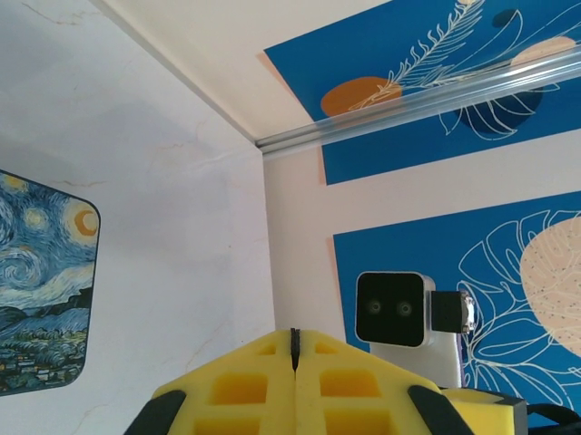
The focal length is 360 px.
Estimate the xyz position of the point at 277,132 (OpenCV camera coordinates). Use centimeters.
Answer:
(-3.1, -19.0, 80.7)

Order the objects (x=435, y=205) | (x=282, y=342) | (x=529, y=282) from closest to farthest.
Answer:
(x=282, y=342) → (x=529, y=282) → (x=435, y=205)

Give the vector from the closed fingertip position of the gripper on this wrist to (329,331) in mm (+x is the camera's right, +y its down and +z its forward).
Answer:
(74, 192, 614)

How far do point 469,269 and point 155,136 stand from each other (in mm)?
570

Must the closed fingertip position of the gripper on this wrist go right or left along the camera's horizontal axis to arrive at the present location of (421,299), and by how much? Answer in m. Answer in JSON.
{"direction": "right", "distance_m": 0.073}

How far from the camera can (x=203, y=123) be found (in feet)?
1.958

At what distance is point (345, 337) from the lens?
69.5 cm

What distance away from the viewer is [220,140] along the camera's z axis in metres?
0.639

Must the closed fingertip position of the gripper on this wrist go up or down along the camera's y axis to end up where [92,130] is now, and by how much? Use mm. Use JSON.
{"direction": "up", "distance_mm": 127}

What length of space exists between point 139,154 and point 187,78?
8.08 inches

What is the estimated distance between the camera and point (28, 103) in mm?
319

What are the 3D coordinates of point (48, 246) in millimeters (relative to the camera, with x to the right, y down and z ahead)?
(-160, 20, 233)

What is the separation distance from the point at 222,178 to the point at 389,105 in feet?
1.268

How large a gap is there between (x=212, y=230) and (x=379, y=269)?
34.1 cm

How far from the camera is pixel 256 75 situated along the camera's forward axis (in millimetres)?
616

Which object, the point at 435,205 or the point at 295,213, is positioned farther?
the point at 295,213

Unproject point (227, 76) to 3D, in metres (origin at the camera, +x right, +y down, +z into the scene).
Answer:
(-0.109, -0.240, 0.608)

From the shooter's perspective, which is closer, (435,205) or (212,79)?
(212,79)

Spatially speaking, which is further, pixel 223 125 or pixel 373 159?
pixel 373 159

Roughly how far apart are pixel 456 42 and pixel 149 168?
20.91 inches

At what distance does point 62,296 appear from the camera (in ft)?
0.774

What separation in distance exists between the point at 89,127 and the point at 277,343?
38.3cm

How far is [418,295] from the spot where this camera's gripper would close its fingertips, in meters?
0.133

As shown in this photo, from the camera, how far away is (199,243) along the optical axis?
0.521 meters

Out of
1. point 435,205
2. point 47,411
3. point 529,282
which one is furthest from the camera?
point 435,205

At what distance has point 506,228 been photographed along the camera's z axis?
2.092ft

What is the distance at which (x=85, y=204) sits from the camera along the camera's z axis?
0.265m
